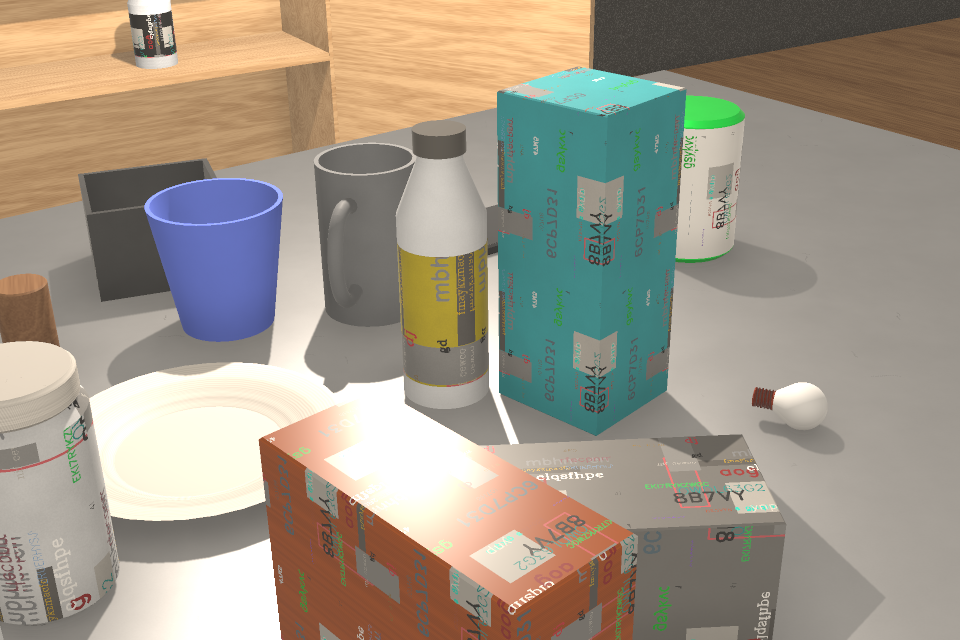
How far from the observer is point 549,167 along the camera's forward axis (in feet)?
2.040

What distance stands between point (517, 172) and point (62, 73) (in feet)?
3.630

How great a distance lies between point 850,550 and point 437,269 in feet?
0.858

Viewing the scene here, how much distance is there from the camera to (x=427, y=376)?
0.689 m

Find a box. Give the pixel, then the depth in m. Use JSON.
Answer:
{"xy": [587, 242], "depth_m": 0.621}

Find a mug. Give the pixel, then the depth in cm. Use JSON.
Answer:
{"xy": [361, 230], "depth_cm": 76.5}

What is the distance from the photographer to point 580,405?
26.24 inches

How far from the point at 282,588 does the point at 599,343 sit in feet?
1.067

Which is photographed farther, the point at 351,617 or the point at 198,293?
the point at 198,293

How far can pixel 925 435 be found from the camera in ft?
2.176

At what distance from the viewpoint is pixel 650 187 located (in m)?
0.632

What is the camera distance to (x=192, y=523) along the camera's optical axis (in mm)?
598

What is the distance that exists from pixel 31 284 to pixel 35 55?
3.270 feet

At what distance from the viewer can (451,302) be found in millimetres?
666

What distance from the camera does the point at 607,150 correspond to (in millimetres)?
592

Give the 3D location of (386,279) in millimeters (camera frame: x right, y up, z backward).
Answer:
(-62, 27, -783)

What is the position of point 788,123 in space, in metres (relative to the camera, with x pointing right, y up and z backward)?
(0.315, 0.200, -1.200)

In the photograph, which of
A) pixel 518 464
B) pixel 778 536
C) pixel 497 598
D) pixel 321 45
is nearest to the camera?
pixel 497 598

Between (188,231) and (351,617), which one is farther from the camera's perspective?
(188,231)
